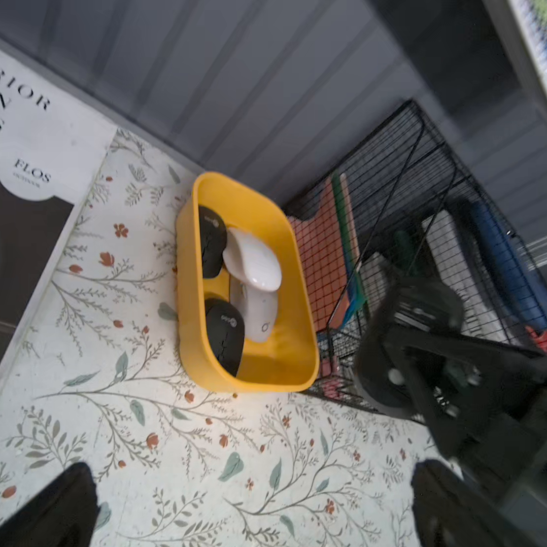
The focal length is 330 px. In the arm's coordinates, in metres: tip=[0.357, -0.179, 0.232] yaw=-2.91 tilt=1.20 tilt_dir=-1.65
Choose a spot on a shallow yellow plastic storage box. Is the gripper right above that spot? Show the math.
Shallow yellow plastic storage box: pixel (279, 362)
Spot straight below the gripper: (60, 517)
Error right in the picture ≈ 0.199 m
Error up in the picture ≈ 0.156 m
Picture right, in the arm's axes = (cos(yaw), sin(yaw)) = (cos(-2.91), sin(-2.91)) = (-0.973, -0.230)
Picture up, in the arm's axes = (-sin(yaw), cos(yaw)) = (0.230, -0.973)
Move = error right × picture right + error up × picture up = 0.199 × (-0.973, -0.230) + 0.156 × (0.230, -0.973) = (-0.158, -0.198) m
Target = tip + move = (0.357, -0.179) + (-0.158, -0.198) = (0.199, -0.377) m
Distance to move = √((-0.158)² + (-0.198)²) = 0.253 m
Lined up (within 0.02 m)? 0.253 ≥ 0.02, so no
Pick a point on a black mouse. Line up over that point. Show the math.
Black mouse: pixel (214, 237)
Spot straight below the gripper: (60, 517)
Error right in the picture ≈ 0.079 m
Error up in the picture ≈ 0.266 m
Picture right, in the arm's axes = (cos(yaw), sin(yaw)) = (cos(-2.91), sin(-2.91)) = (-0.973, -0.230)
Picture up, in the arm's axes = (-sin(yaw), cos(yaw)) = (0.230, -0.973)
Move = error right × picture right + error up × picture up = 0.079 × (-0.973, -0.230) + 0.266 × (0.230, -0.973) = (-0.016, -0.277) m
Target = tip + move = (0.357, -0.179) + (-0.016, -0.277) = (0.341, -0.456) m
Distance to move = √((-0.016)² + (-0.277)²) = 0.277 m
Lined up before moving (within 0.02 m)? 0.277 ≥ 0.02, so no
